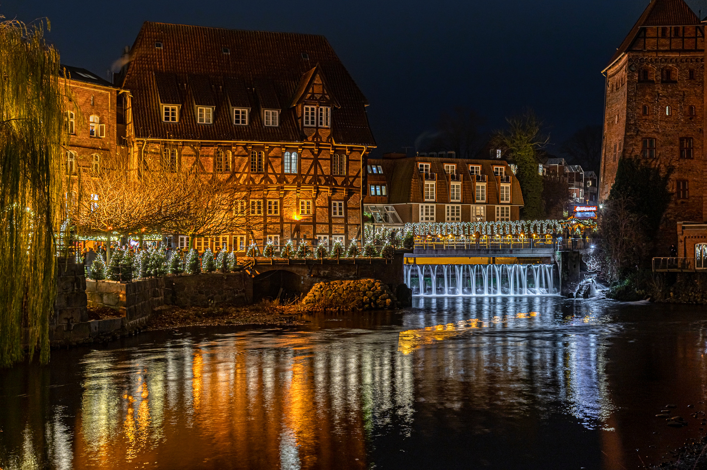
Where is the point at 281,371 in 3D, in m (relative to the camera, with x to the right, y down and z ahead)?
(-2.03, 3.87, 21.44)

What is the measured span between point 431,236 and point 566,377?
31.6 metres

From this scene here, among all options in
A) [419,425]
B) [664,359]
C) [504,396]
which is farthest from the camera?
[664,359]

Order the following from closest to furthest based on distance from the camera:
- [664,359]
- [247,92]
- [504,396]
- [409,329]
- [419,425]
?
[419,425], [504,396], [664,359], [409,329], [247,92]

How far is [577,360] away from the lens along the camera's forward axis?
930 inches

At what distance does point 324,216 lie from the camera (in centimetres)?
5028

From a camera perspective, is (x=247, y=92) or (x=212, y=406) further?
(x=247, y=92)

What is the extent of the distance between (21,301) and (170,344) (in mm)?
7904

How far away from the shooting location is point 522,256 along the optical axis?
164ft

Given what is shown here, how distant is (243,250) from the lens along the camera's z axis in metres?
44.6

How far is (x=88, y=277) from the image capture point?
29.7 m

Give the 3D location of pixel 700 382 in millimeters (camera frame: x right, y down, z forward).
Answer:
(9197, 3909, 20062)

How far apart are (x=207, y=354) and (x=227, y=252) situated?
62.1 feet

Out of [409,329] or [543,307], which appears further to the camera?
[543,307]

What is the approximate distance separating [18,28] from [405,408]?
1362 cm

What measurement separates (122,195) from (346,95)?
71.0ft

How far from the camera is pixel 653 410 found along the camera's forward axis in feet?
55.4

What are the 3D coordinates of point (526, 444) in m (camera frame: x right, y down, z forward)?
(3.24, 3.94, 14.20)

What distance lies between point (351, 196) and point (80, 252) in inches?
879

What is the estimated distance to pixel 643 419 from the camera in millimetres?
16016

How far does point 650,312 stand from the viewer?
124ft

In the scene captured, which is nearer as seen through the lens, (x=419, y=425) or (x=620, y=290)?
(x=419, y=425)

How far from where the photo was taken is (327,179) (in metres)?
49.7
